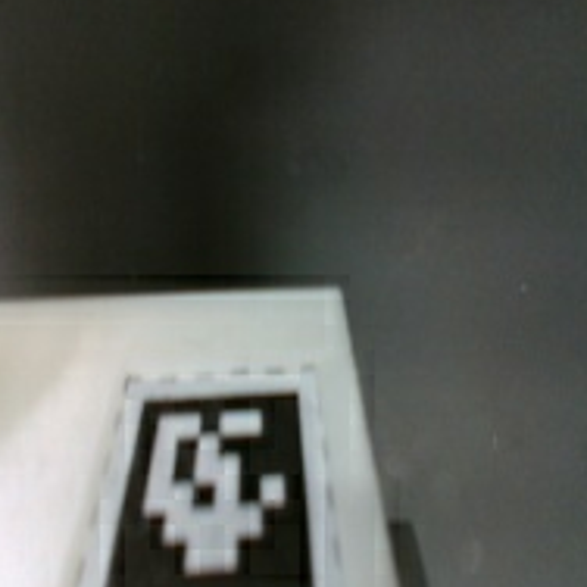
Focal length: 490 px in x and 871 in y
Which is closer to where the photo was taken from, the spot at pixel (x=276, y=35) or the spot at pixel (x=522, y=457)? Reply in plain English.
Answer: Going with the spot at pixel (x=276, y=35).
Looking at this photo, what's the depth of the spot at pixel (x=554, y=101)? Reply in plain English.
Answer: Maybe 12.2 cm.
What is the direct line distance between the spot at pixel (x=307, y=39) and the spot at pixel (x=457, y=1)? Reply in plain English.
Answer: approx 3.5 cm
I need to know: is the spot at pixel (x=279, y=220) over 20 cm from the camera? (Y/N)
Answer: N
